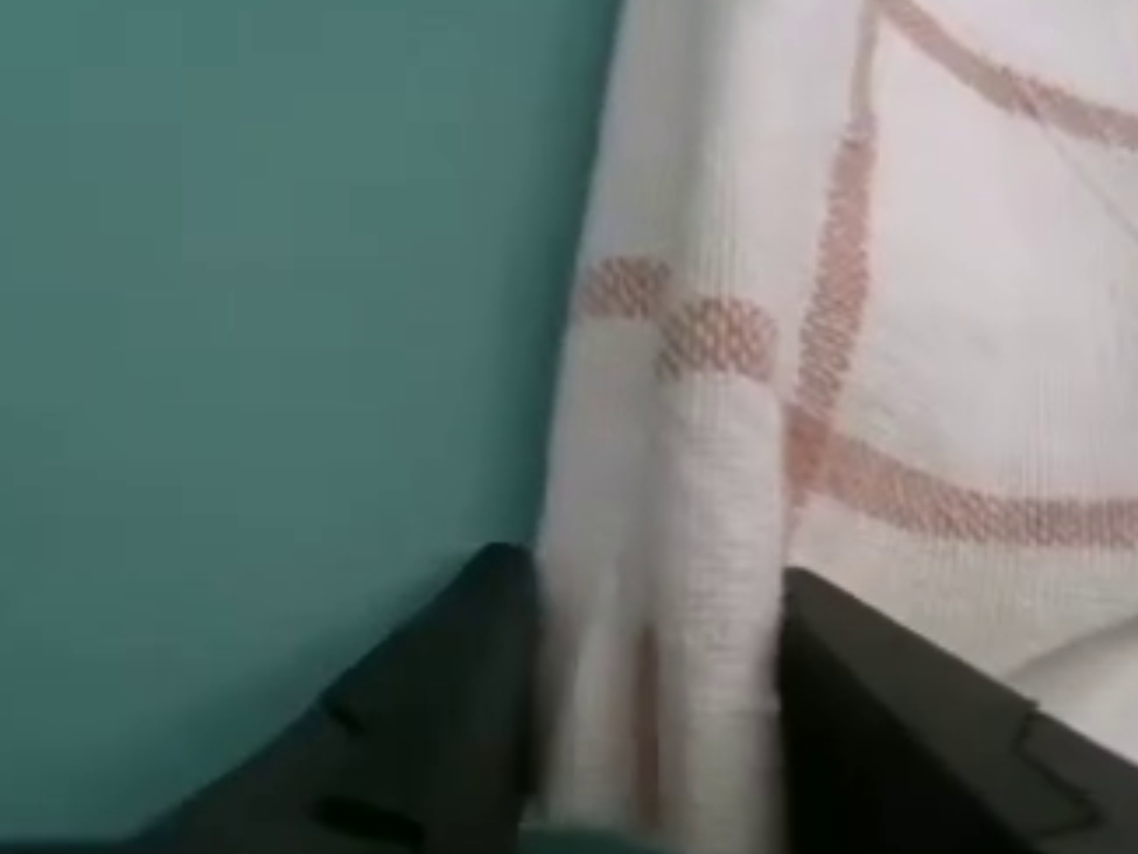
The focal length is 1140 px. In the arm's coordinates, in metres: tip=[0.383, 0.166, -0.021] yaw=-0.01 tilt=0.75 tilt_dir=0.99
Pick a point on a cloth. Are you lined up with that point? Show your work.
Cloth: pixel (1104, 288)
Going straight down, the gripper lands at: (638, 616)
Error right in the image ≈ 0.066 m
Error up in the image ≈ 0.043 m
Image right, in the arm's axes = (cos(yaw), sin(yaw)) = (cos(-0.01), sin(-0.01)) = (1.000, -0.010)
Image up, in the arm's axes = (-sin(yaw), cos(yaw)) = (0.010, 1.000)
Move = error right * image right + error up * image up = 0.066 * (1.000, -0.010) + 0.043 * (0.010, 1.000) = (0.066, 0.042) m
Target = tip + move = (0.383, 0.166) + (0.066, 0.042) = (0.449, 0.208) m
Length of the move = sqrt(0.066^2 + 0.042^2) = 0.078 m
Lined up (within 0.02 m)? 0.078 >= 0.02, so no
